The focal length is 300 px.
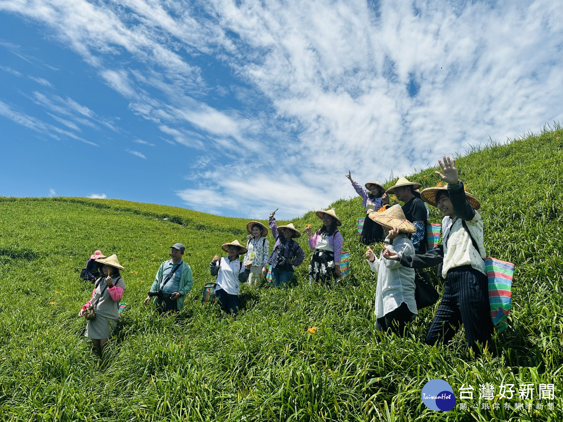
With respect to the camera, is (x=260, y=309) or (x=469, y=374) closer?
(x=469, y=374)

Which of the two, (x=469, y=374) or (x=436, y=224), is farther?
(x=436, y=224)

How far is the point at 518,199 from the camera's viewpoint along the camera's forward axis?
656cm

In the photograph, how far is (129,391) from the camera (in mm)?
3836

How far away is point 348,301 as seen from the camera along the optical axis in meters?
5.17

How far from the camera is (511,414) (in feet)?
7.39

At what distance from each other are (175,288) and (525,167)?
9.36 m

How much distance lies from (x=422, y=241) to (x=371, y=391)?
2.48 meters

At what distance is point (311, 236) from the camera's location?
604 cm

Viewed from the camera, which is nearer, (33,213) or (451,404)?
(451,404)

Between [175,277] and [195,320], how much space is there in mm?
901

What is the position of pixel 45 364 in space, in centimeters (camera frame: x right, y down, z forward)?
(-333, 216, 429)

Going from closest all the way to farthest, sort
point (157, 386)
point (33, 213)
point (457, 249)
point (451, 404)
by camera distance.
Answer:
point (451, 404), point (457, 249), point (157, 386), point (33, 213)

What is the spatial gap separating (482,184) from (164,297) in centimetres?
832

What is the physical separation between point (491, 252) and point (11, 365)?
7.91m

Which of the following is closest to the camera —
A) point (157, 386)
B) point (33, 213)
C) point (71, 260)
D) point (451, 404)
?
point (451, 404)

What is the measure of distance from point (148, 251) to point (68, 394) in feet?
38.0

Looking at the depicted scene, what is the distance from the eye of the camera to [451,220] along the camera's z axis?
325 cm

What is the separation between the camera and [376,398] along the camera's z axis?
2.96 metres

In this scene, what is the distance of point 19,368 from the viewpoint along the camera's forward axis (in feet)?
14.1

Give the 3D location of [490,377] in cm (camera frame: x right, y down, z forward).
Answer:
(174, 139, 253)

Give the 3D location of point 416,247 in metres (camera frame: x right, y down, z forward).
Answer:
(2.08, 0.57, 4.69)

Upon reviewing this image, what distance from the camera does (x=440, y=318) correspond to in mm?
3133
